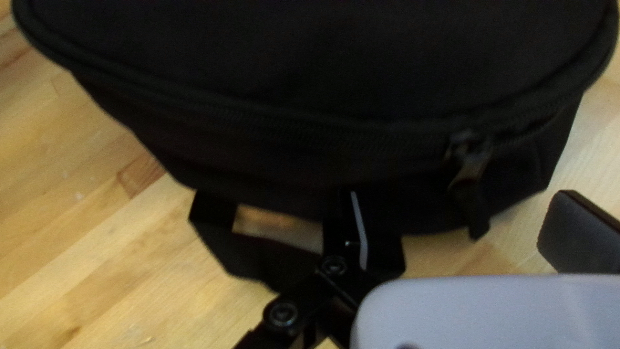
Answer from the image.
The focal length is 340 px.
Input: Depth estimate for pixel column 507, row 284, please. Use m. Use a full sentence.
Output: The depth of pixel column 507, row 284 is 0.08 m.
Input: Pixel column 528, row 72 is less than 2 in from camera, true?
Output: nope
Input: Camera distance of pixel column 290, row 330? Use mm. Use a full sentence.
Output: Along the camera's viewing axis, pixel column 290, row 330 is 91 mm out.
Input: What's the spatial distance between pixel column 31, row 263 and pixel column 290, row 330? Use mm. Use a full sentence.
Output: Pixel column 290, row 330 lies at a distance from pixel column 31, row 263 of about 221 mm.
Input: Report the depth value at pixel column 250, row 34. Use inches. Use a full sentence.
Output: The range from the camera to pixel column 250, row 34 is 5 in.
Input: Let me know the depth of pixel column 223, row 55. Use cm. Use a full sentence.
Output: Pixel column 223, row 55 lies at roughly 12 cm from the camera.
